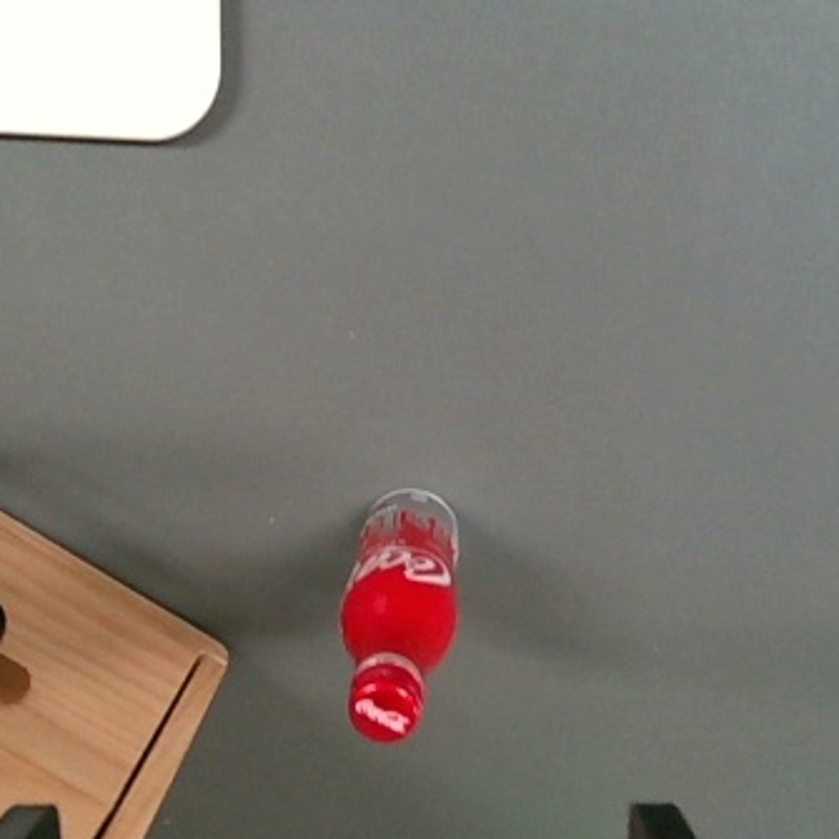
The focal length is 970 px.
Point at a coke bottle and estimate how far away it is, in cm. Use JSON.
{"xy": [396, 617], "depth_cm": 40.9}
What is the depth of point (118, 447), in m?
0.526
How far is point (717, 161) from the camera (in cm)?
46.1
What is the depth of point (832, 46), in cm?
44.2
